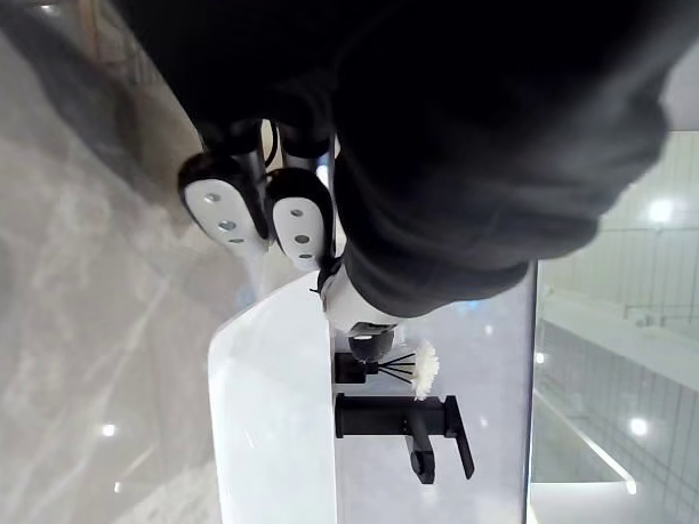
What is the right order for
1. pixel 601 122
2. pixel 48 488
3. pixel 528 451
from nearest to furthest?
pixel 601 122, pixel 48 488, pixel 528 451

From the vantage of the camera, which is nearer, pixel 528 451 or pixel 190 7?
pixel 190 7

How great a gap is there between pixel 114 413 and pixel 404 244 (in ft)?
0.400

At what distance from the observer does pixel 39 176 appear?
7.9cm

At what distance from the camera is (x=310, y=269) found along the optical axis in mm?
133

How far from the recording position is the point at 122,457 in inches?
6.79

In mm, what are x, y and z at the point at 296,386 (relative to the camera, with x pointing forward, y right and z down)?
(390, -60, 143)

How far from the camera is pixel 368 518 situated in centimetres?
54.8

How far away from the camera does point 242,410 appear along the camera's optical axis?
374 mm

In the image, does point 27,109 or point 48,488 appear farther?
point 48,488

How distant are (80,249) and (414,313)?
0.290ft

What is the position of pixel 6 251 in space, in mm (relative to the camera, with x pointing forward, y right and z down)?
(72, -70, -2)

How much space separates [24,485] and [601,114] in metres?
0.148

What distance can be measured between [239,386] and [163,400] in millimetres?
220

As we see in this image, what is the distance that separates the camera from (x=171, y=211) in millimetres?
185

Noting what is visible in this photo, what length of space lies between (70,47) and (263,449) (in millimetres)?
395

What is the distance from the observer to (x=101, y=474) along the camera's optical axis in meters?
0.172

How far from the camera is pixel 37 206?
0.077 m

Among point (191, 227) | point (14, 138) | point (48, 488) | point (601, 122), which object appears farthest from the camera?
point (191, 227)

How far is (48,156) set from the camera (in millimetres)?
81

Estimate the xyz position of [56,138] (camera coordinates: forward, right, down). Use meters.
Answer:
(0.083, -0.068, -0.029)

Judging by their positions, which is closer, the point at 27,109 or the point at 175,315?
the point at 27,109

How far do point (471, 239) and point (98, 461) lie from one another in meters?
0.205
